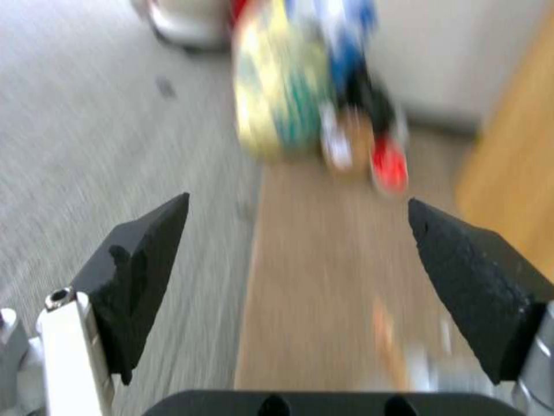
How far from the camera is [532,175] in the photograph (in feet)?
1.94

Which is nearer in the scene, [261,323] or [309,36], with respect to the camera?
[261,323]

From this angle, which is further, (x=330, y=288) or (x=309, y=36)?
(x=309, y=36)

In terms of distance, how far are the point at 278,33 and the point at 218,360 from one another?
0.61m

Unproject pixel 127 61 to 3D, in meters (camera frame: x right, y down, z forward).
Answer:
(-0.595, -0.444, 1.113)

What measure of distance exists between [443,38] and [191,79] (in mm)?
884

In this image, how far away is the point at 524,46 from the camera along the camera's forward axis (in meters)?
0.86

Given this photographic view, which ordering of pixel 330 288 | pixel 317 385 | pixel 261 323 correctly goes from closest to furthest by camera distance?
pixel 317 385
pixel 261 323
pixel 330 288

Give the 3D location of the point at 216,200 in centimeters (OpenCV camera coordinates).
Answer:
(-15.2, -1.8, 71.7)

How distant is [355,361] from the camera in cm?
50.8

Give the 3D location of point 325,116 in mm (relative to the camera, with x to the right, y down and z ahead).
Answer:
(135, -194, 779)

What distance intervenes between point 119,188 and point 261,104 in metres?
0.40

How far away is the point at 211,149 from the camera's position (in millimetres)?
843

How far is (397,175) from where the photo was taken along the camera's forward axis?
0.81 metres

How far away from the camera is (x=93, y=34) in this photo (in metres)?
1.23

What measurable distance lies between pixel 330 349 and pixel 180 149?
584 mm

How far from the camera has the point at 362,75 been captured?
0.85 metres

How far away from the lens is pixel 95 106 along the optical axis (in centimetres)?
89.0

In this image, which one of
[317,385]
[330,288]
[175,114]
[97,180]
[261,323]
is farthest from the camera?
[175,114]

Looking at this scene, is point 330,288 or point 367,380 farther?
point 330,288

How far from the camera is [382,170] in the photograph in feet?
2.67

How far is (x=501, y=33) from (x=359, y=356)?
872 mm

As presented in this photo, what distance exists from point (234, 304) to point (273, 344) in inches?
3.91
